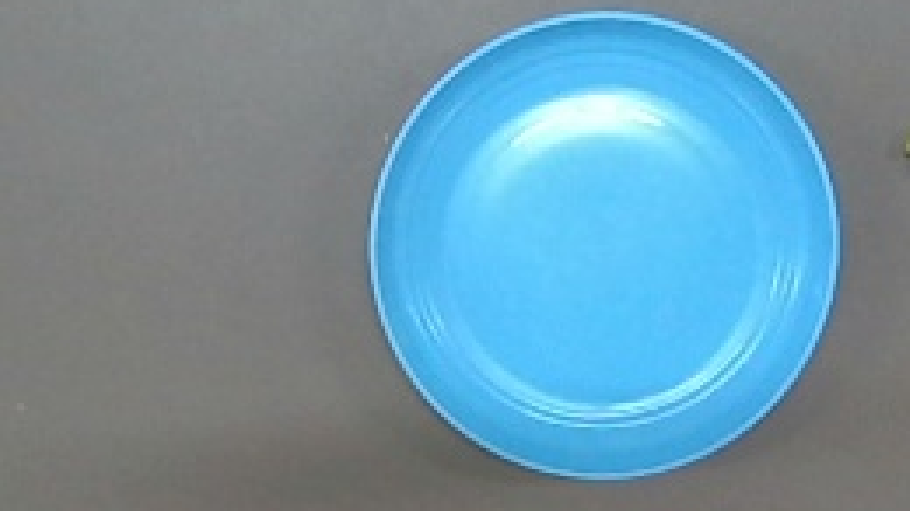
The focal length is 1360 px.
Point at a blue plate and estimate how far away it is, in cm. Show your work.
Location: (603, 246)
Endpoints: (369, 245), (838, 245)
Size in the image = 838 - 369 = 469 px
Actual size ≈ 19.7 cm
Depth = focal length * actual size / size in the image = 1360 * 19.7 / 469 = 57.1 cm
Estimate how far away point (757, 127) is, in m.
0.57
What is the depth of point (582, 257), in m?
0.59
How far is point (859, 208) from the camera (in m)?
0.59
